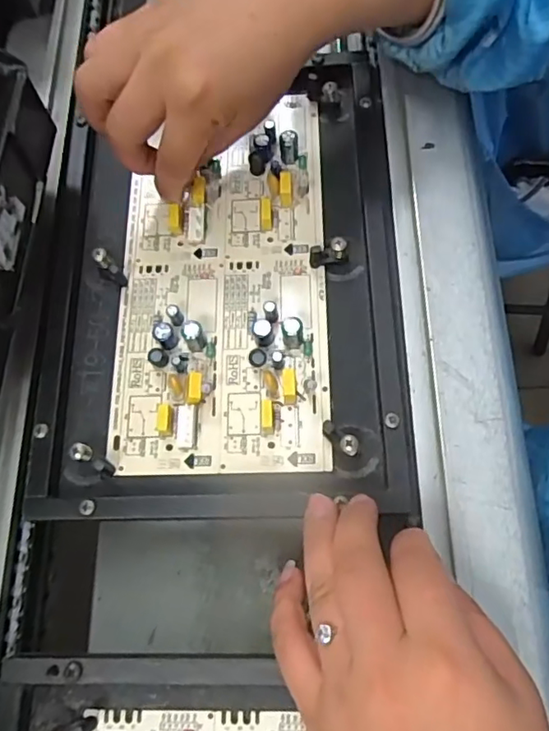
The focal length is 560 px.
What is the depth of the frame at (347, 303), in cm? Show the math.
Edge pixels: (327, 65), (327, 494)
True size ≈ 21.8 cm
Apparent size = 494 - 65 = 429 px
Distance = focal length * true size / apparent size = 560 * 21.8 / 429 = 28.5 cm
